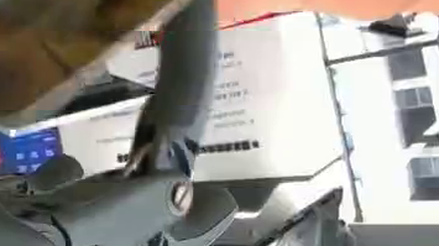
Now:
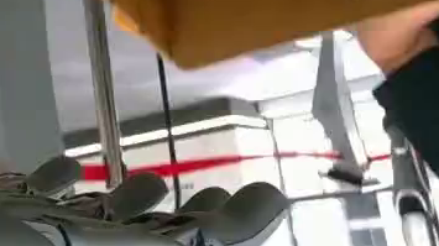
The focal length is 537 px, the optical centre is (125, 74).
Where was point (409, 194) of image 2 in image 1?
out of view
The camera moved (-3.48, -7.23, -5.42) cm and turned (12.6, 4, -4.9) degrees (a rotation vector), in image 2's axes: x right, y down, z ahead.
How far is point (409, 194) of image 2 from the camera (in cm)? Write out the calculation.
Same point in image 1: out of view, so can't triangulate
Depth by eye ≈ 173.2 cm
